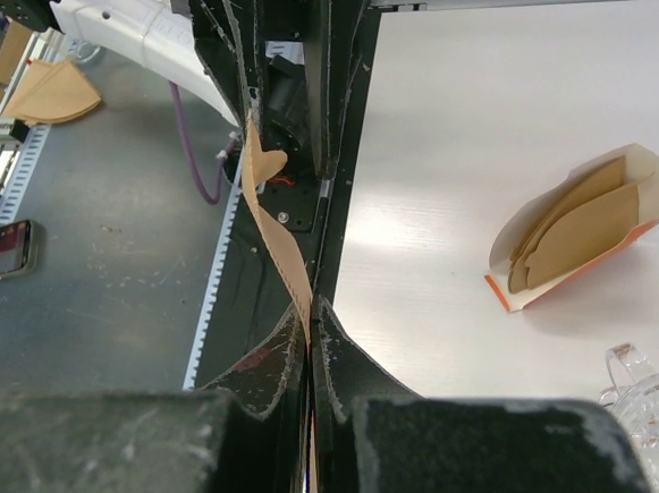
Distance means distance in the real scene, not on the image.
Any idea how far the spot at 239,45 is from the spot at 65,298?
About 0.562 m

What's the distance from my viewpoint to the spot at 103,39?
About 0.422 m

For this photo, is the spot at 558,362 or the spot at 169,177 closer to the camera?
The spot at 558,362

the depth at the spot at 349,389?
About 0.077 m

Compute the norm of the vector from the spot at 103,39 to the spot at 109,222.
About 0.259 m

quick q: the spot at 65,298 under 1 m from the cam?
Yes

How far back from the lens is the spot at 239,45?
About 0.134 m

Distance of the spot at 109,222 from the lens?
About 0.602 m

